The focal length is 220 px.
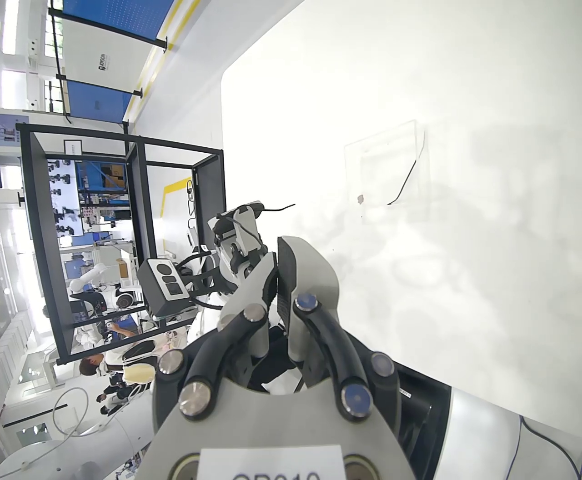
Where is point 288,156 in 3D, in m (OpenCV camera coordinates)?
(0.009, -0.175, 0.448)

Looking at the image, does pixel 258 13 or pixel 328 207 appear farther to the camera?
pixel 258 13

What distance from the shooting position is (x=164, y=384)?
63mm

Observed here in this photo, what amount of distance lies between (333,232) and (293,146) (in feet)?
0.65

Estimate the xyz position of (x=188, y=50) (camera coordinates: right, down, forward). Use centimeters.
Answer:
(-121.7, -243.6, 257.8)

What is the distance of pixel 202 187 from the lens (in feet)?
4.51

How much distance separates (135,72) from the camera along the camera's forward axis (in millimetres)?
3577

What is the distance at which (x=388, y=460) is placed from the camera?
47 mm

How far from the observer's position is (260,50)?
492 millimetres

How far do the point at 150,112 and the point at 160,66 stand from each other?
2.875 feet

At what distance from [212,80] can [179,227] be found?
1919mm

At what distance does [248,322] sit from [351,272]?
0.31m

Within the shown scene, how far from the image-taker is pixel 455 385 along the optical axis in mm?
263

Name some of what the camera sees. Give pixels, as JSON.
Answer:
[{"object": "clear flat sheet", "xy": [385, 150]}, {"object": "thin dark strand", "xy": [409, 173]}]

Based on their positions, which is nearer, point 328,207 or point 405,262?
point 405,262

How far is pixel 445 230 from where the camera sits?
0.846 ft

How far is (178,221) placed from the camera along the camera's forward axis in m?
3.10

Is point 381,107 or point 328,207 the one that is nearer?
point 381,107
